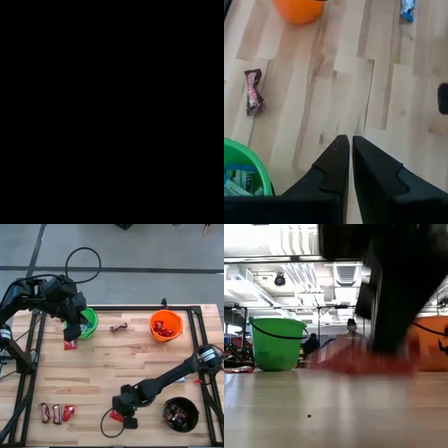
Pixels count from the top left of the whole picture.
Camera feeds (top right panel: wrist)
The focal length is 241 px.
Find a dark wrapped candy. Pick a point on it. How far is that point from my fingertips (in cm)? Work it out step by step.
Where the fingertips would meet: pixel (351, 145), depth ≈ 11.0 cm
Dark wrapped candy: pixel (253, 91), depth ≈ 48.1 cm
Ahead = object depth − fingertip depth = 48.1 − 11.0 = 37.1 cm
Right of the fingertips ≈ -16.1 cm
Down from the fingertips ≈ -4.4 cm
Total distance = √(ahead² + right² + down²) = √(37.1² + (-16.1)² + (-4.4)²) = 40.7 cm
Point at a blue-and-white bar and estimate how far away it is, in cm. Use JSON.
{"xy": [408, 4], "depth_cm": 57.0}
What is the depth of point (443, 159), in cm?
48.5
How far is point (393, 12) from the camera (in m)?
0.581
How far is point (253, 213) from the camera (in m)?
0.035
